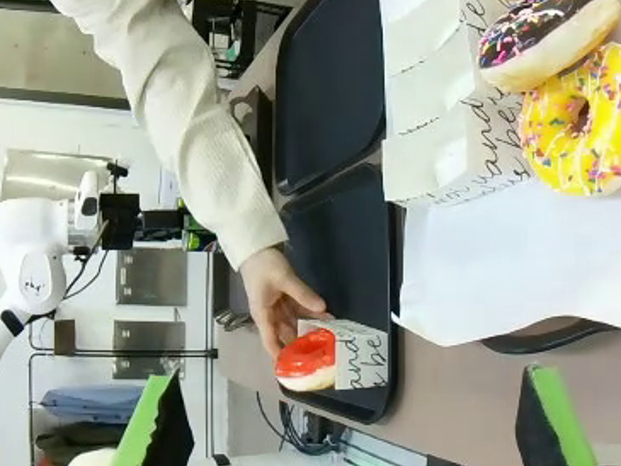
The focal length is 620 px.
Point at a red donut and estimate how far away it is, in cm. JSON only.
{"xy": [305, 361], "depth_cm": 58.4}
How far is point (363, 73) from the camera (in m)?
0.66
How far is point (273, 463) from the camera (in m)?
1.08
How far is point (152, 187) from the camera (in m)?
4.38
